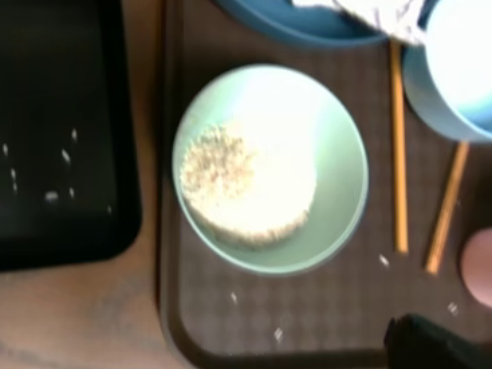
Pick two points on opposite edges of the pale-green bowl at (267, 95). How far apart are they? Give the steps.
Real span ≈ 12.0 cm
Edges: (197, 96), (344, 243)
Span in the image = √((344 − 197)² + (243 − 96)²) = 208 px
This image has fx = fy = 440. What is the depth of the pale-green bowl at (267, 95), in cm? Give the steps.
Depth = focal length × real span ÷ span in the image = 440 × 12.0 ÷ 208 = 25.4 cm
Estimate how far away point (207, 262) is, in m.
0.283
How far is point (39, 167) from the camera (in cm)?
26.7
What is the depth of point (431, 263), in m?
0.316
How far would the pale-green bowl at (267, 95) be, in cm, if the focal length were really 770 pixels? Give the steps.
Depth = focal length × real span ÷ span in the image = 770 × 12.0 ÷ 208 = 44.4 cm
